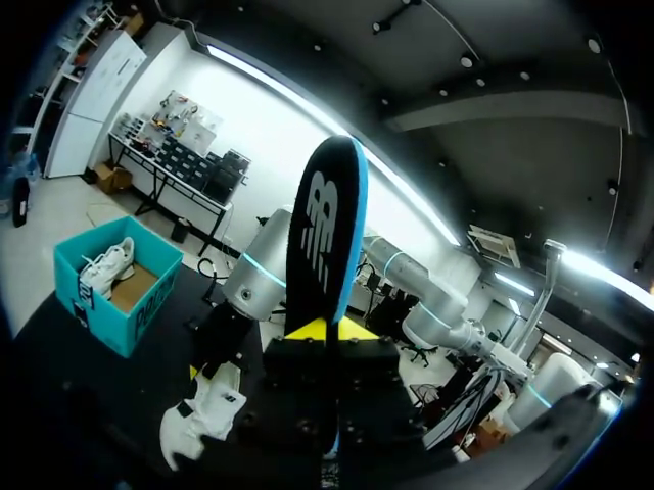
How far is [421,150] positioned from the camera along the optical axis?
345.7 cm

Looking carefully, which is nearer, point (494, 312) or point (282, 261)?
point (282, 261)

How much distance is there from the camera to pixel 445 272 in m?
4.722

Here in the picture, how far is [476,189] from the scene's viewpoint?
3.526 m

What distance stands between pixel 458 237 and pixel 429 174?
165.3 centimetres

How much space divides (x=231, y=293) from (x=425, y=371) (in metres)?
4.307

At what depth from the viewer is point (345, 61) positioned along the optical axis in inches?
95.95

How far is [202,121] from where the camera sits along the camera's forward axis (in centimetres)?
258.6

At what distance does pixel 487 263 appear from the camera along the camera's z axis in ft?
14.631

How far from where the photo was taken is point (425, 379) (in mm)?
2906

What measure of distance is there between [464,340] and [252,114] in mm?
3627

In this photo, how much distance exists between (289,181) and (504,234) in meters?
4.012

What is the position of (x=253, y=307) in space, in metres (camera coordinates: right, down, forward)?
(-0.116, 0.102, 0.302)

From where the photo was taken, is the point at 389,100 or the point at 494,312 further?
the point at 494,312

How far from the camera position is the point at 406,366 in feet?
10.036

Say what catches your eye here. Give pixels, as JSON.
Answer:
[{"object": "insole", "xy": [325, 235]}]

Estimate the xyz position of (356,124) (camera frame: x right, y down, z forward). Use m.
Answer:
(0.405, -1.828, 3.011)

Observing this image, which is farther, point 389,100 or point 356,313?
point 356,313
